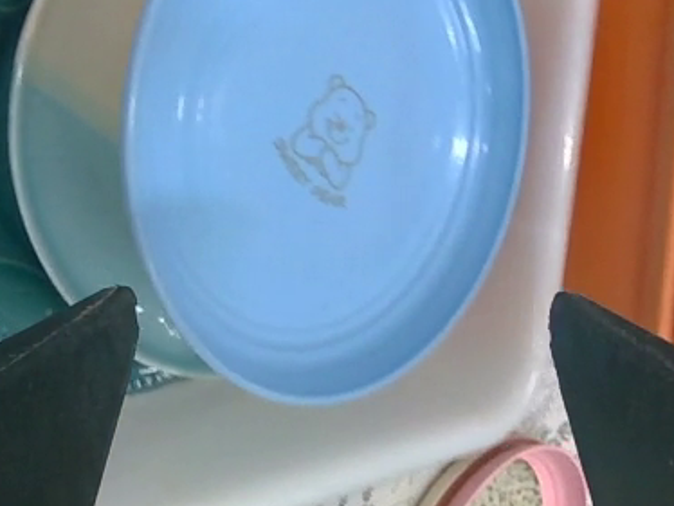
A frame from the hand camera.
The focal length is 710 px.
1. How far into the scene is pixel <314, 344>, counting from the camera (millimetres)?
274
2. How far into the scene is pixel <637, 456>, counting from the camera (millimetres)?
106
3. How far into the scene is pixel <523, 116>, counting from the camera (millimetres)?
308
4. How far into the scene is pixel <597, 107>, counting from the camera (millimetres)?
331
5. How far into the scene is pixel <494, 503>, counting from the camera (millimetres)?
531
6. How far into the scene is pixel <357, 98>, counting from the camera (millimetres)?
267
